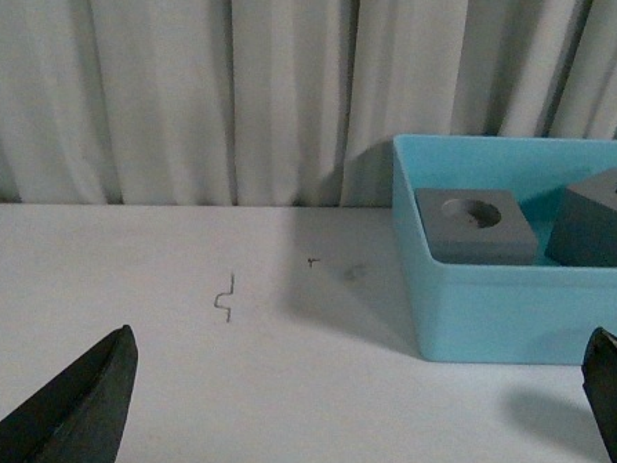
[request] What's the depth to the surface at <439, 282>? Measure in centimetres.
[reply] Roughly 39.9cm.
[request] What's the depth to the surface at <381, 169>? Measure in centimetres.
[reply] Roughly 62.1cm.
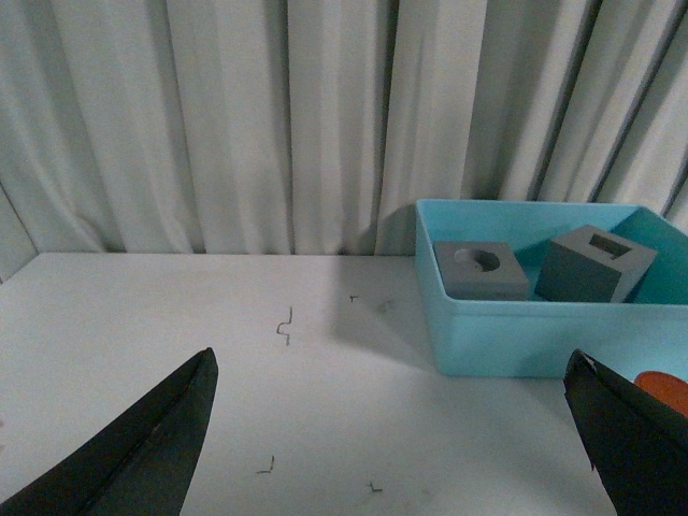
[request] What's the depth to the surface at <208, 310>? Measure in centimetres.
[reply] Roughly 53.8cm.
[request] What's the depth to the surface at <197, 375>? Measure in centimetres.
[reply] Roughly 8.8cm.
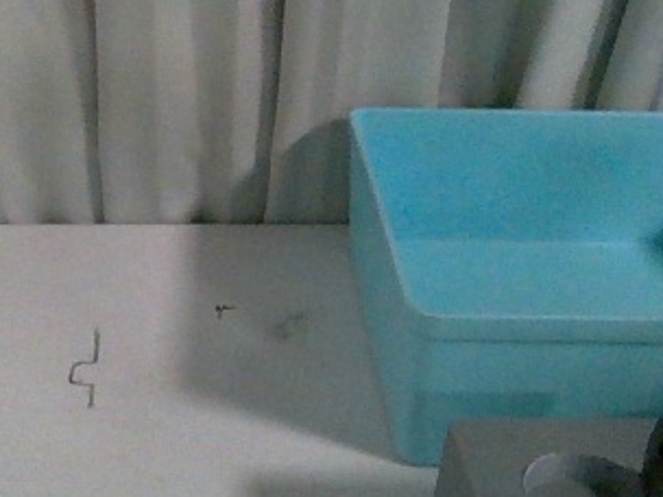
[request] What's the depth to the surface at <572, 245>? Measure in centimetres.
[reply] Roughly 66.2cm.
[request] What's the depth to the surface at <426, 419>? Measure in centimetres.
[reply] Roughly 43.7cm.
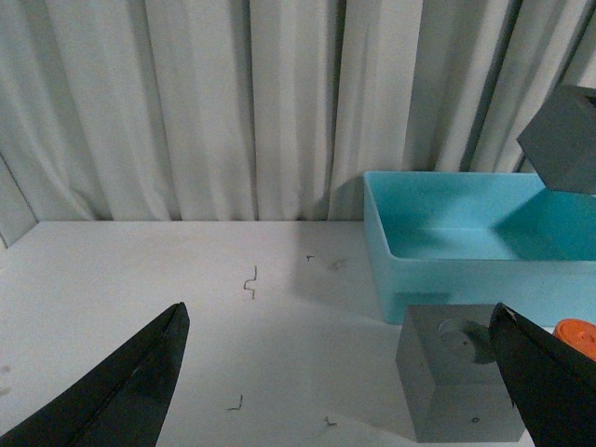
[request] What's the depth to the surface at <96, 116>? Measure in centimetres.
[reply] Roughly 53.1cm.
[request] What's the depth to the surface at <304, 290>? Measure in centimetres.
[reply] Roughly 50.1cm.
